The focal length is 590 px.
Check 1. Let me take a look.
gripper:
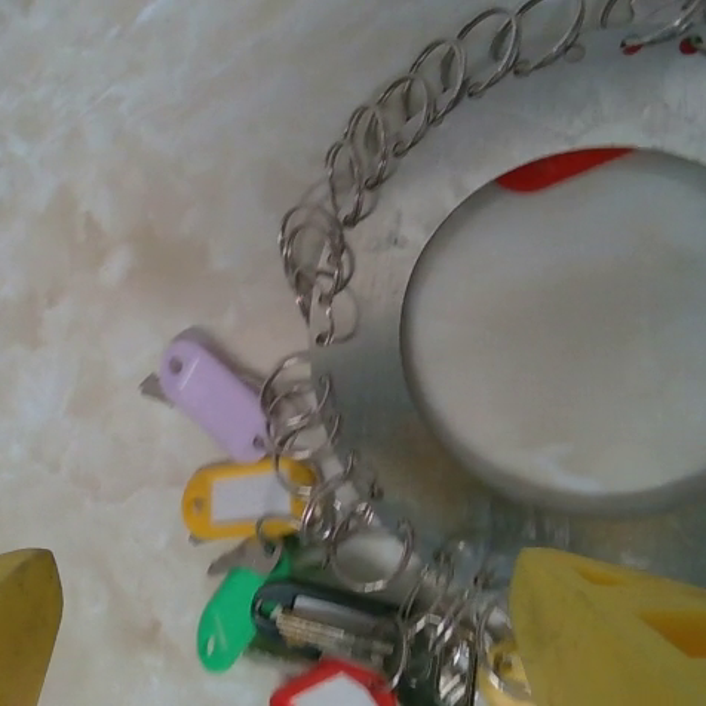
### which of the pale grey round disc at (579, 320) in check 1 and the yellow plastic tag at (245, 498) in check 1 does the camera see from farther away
yellow plastic tag

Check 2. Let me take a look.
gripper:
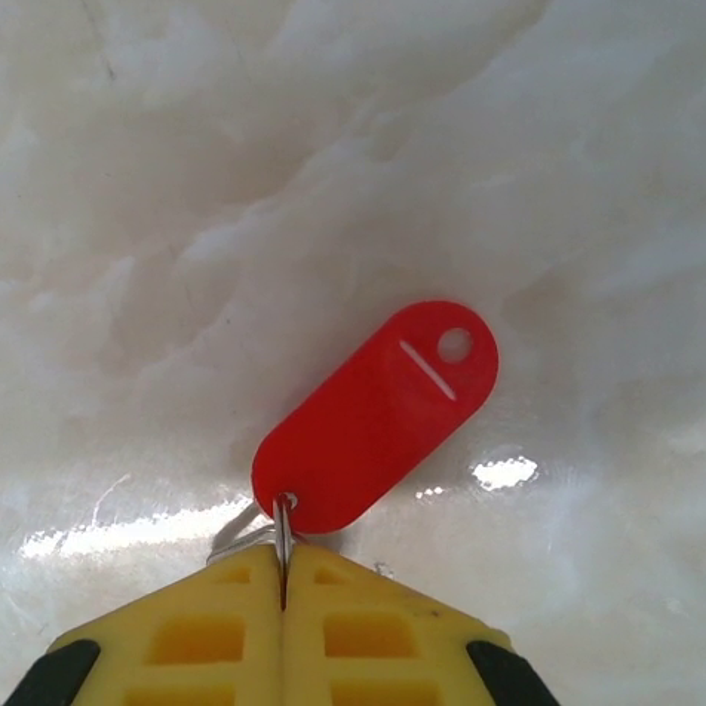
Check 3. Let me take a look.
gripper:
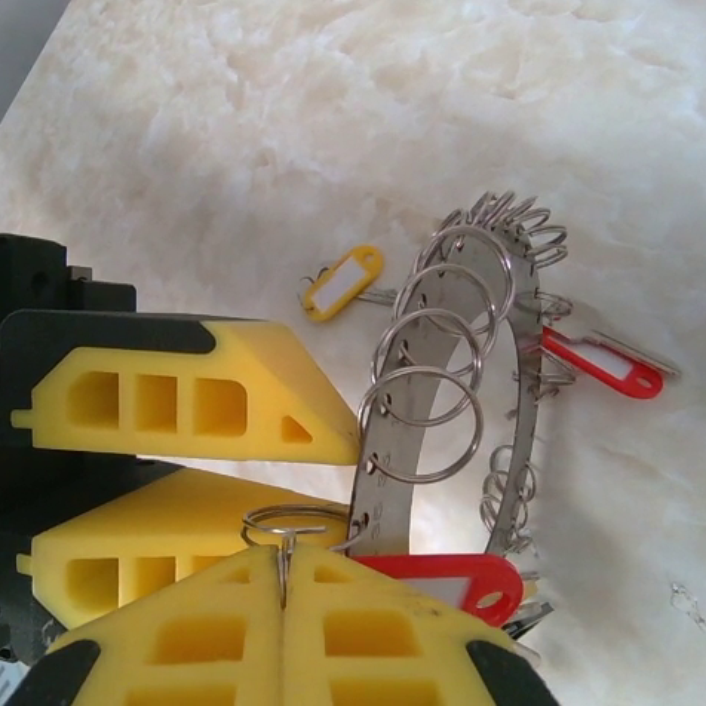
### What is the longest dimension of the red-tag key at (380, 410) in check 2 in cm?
5.1

